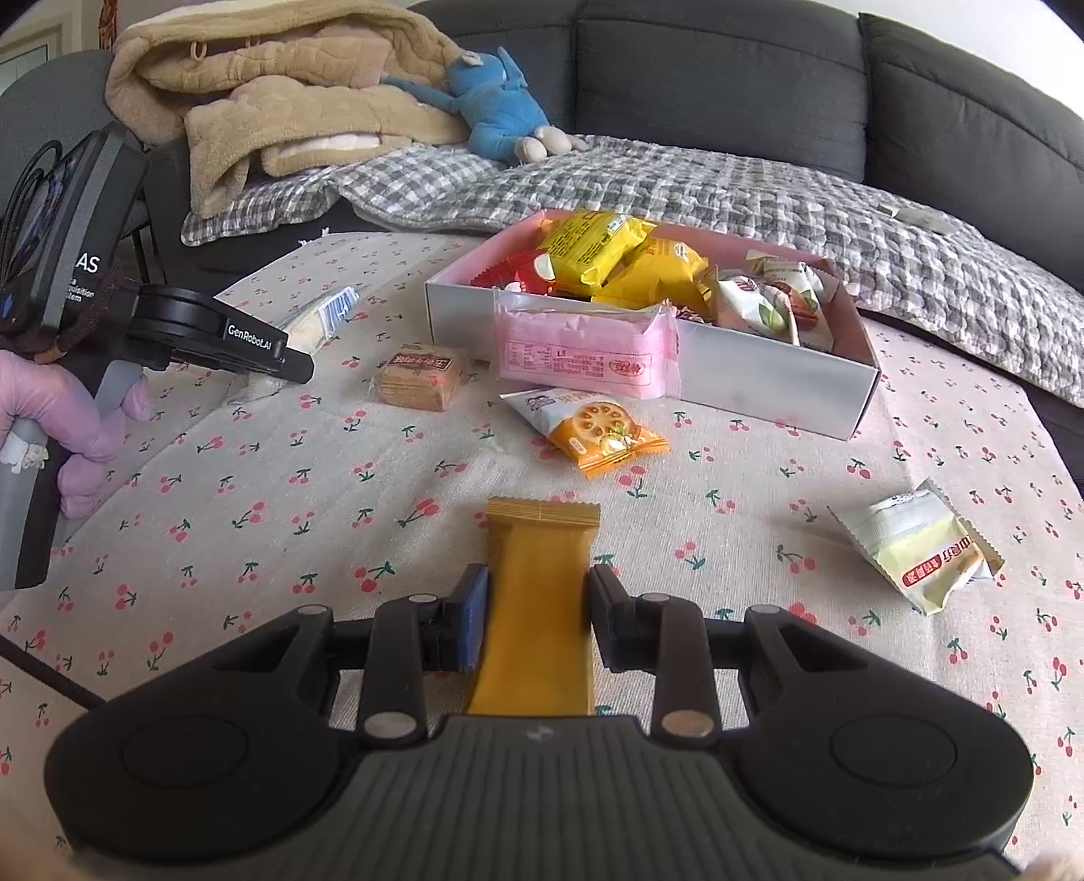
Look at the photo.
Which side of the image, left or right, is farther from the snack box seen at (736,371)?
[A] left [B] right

[A] left

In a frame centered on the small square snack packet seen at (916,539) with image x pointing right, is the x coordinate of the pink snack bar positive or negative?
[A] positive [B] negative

[B] negative

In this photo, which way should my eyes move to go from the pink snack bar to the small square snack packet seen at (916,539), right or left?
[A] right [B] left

[A] right

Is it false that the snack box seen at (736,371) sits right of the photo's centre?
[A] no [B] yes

[A] no

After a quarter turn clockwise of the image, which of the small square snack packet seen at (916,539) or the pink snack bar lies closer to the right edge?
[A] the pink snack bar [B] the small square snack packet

[A] the pink snack bar

